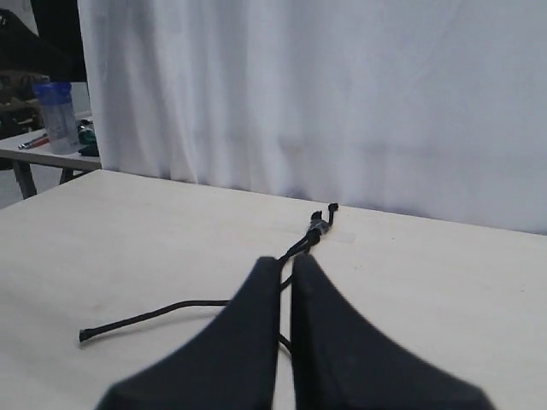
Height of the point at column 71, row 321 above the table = 0.000 m
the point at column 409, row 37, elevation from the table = 0.289 m
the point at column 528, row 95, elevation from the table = 0.212 m
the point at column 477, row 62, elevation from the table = 0.254 m
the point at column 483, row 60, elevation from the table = 0.256 m
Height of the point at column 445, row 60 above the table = 0.256 m
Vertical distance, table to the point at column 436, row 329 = 0.000 m
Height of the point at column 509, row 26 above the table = 0.300 m
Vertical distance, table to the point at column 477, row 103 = 0.197 m
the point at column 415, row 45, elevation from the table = 0.278 m
